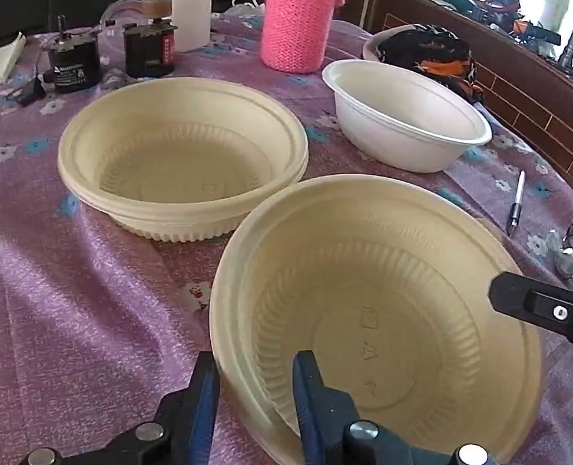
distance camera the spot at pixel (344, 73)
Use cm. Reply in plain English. As far as I can tell, the spot at pixel (344, 73) is 30.8 centimeters from the camera.
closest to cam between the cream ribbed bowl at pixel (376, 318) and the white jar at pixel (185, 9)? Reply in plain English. In this photo, of the cream ribbed bowl at pixel (376, 318) and the white jar at pixel (185, 9), the one closer to the camera is the cream ribbed bowl.
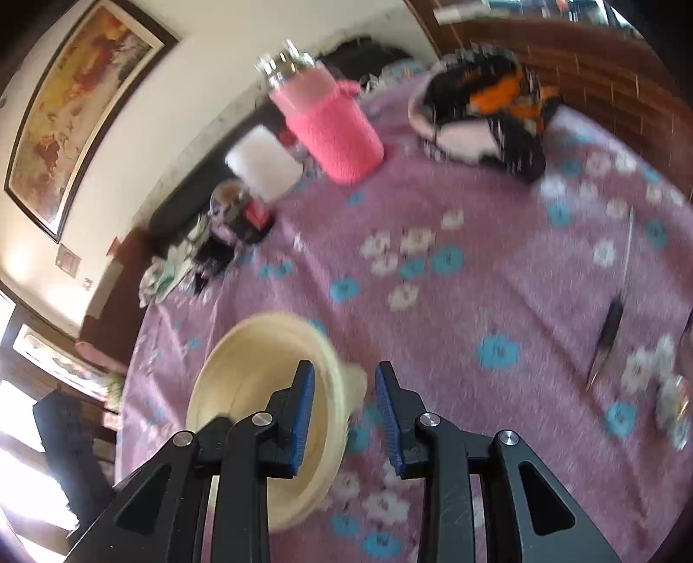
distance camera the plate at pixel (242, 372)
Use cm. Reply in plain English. As far as I can tell, the plate at pixel (242, 372) is 19.9 centimeters from the camera.
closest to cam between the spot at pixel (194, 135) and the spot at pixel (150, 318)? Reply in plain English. In this photo, of the spot at pixel (194, 135) and the spot at pixel (150, 318), the one closer to the camera is the spot at pixel (150, 318).
